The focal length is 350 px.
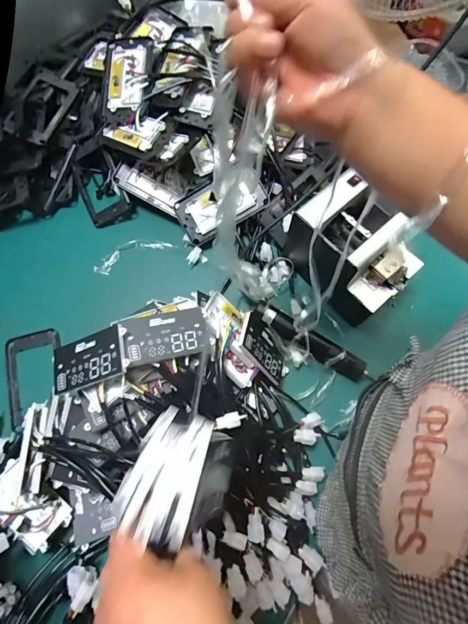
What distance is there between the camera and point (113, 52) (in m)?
0.643

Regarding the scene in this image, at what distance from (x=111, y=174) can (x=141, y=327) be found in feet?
1.228

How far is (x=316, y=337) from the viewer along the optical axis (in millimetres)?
570

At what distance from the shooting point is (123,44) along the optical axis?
25.39 inches

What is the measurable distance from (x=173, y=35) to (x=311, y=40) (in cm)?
54.7

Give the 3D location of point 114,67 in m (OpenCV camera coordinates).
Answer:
(-0.215, -0.439, 0.634)

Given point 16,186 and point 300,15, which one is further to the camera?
point 16,186

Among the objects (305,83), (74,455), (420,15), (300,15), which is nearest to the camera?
(300,15)

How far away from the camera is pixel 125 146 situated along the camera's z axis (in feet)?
2.042

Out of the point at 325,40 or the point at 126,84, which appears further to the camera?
the point at 126,84

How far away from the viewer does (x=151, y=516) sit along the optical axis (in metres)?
0.215

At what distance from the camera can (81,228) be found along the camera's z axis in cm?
67.2

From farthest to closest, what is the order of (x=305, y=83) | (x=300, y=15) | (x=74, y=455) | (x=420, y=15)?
(x=420, y=15), (x=74, y=455), (x=305, y=83), (x=300, y=15)

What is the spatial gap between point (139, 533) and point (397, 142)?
1.020 feet

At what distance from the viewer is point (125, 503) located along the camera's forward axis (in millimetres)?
222

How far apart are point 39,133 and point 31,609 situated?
0.753m

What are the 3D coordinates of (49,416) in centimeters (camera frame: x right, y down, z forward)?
(-25.4, 14.4, 48.7)

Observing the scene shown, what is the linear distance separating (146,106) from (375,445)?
2.076 feet

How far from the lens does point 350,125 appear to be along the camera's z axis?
24.9cm

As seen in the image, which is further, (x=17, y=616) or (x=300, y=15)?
(x=17, y=616)

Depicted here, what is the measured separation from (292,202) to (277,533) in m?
0.523

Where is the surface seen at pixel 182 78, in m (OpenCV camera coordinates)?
(-0.087, -0.397, 0.599)

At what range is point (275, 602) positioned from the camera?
459 millimetres
